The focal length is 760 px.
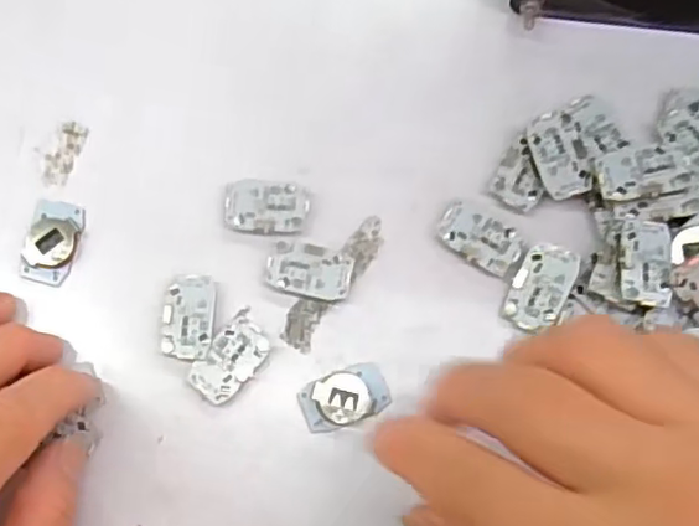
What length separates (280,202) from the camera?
0.907ft

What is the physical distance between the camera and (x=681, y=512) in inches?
6.47

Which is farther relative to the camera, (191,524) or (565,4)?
(565,4)

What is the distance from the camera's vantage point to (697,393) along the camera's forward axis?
0.19 m

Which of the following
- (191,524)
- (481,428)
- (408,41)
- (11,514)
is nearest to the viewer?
(481,428)

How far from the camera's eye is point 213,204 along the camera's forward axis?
27.9 centimetres

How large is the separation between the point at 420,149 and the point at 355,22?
0.06 meters

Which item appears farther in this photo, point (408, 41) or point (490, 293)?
point (408, 41)

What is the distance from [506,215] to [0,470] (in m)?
0.19

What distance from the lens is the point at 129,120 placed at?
0.942 feet

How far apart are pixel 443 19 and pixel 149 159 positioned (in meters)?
0.12

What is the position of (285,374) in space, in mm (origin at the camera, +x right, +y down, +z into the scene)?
(-23, 40, 265)

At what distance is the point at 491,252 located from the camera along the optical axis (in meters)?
0.28

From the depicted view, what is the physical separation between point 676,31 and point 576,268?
0.352 ft

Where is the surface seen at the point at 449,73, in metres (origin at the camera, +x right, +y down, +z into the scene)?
(0.034, -0.067, 0.300)

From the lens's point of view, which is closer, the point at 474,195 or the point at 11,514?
the point at 11,514

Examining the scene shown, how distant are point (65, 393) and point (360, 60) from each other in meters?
0.17

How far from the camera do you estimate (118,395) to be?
25.9 cm

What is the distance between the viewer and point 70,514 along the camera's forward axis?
0.23 meters

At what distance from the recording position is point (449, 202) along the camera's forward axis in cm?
28.2

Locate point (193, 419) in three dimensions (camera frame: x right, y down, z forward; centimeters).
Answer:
(-5.5, 5.6, 25.8)

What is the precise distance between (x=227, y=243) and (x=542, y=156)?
0.375 ft

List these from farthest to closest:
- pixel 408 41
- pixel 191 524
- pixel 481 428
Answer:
pixel 408 41, pixel 191 524, pixel 481 428
